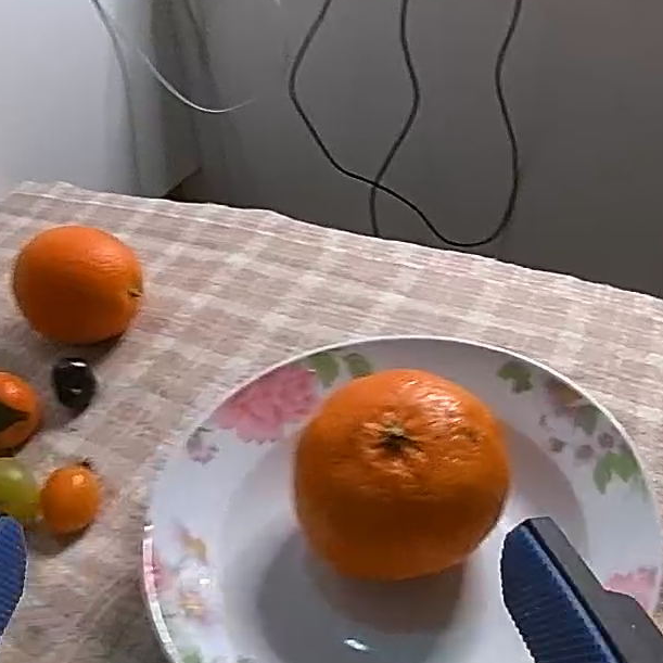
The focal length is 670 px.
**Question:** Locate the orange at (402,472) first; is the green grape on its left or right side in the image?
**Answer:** Left

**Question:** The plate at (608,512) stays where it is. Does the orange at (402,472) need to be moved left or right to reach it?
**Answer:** Right

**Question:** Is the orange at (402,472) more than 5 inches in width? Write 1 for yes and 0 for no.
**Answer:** 0

